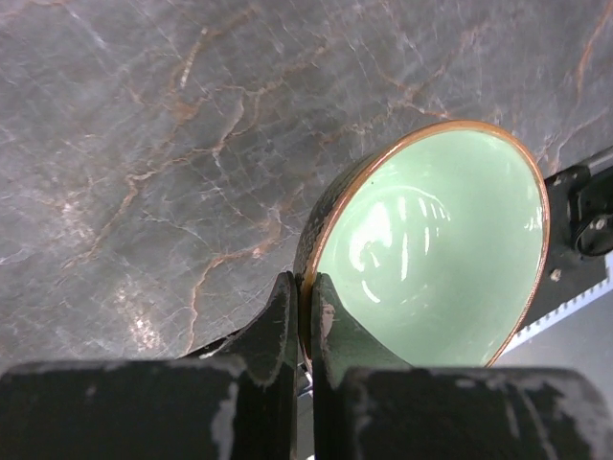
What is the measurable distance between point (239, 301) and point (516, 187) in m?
0.17

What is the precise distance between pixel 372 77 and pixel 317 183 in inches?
2.91

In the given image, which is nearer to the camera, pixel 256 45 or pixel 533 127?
pixel 256 45

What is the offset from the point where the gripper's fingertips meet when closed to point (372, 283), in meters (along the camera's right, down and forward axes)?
(0.030, 0.005, 0.038)

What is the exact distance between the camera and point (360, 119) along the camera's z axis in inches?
10.22

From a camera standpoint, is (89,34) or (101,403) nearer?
(101,403)

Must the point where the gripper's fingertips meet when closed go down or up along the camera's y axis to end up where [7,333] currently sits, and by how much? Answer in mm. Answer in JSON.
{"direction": "down", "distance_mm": 36}

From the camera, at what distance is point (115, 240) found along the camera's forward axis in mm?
228

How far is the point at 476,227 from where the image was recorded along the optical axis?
7.28 inches

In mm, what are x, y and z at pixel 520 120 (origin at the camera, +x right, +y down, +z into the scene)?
(158, -81, 302)

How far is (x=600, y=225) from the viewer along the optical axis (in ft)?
1.11

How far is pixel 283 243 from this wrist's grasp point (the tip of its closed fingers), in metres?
0.11

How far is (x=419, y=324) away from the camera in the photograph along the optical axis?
0.19 metres

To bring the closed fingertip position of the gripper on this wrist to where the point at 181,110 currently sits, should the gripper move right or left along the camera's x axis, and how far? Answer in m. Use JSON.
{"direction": "left", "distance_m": 0.068}

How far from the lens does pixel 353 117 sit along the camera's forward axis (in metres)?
0.26

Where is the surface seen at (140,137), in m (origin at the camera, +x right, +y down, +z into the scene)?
(-0.088, -0.049, 0.221)

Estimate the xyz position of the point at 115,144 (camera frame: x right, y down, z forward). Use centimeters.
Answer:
(-10.0, -4.5, 21.7)

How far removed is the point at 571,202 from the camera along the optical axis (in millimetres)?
335

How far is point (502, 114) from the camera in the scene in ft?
0.97

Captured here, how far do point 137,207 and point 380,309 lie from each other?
5.57 inches

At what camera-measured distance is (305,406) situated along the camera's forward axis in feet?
0.32

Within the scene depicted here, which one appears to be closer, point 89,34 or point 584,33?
point 89,34

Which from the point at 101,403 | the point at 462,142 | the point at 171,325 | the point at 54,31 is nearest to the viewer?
the point at 101,403

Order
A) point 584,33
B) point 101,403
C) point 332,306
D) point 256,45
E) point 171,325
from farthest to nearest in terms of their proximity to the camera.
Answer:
point 584,33, point 171,325, point 256,45, point 332,306, point 101,403

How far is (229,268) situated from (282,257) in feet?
0.11

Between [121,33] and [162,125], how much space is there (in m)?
0.05

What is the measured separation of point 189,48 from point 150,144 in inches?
2.14
